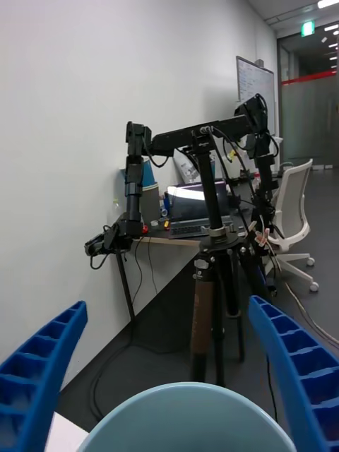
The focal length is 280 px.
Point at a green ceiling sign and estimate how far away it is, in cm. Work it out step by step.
Position in the image: (306, 29)
Opposite edges: (301, 29), (314, 29)
Size in the image = 314 - 301 = 13 px
True size ~ 23.0 cm
Distance from the camera = focal length * true size / size in the image = 280 * 23.0 / 13 = 495.4 cm
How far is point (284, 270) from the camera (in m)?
2.385
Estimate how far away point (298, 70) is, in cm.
578.2
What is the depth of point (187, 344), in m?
1.647
